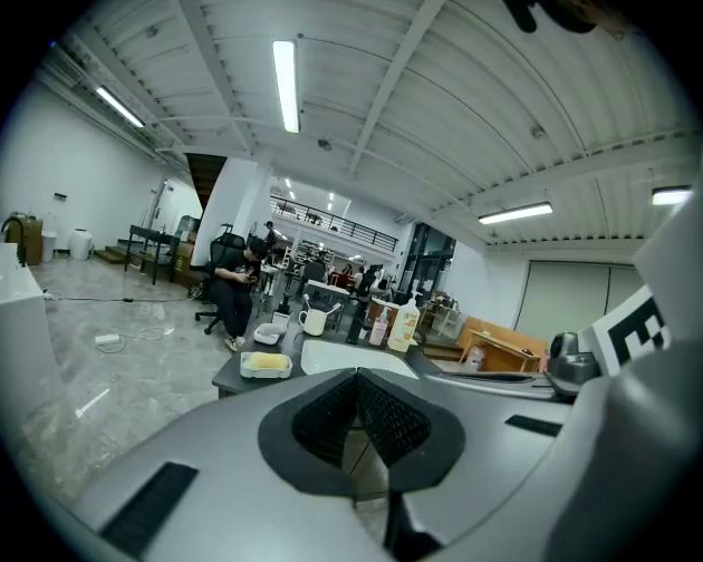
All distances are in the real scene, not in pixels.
point <437, 203> → point <396, 429> length ... 3.66m
point <504, 332> distance from viewpoint ... 2.60m
point <437, 203> depth (from camera) ... 2.91m
point <396, 429> z-depth ... 0.06m
depth gap point <466, 301> vs point <258, 292> ... 1.12m
point <238, 368> camera range ... 0.33m
point <504, 206> depth from viewpoint ... 2.01m
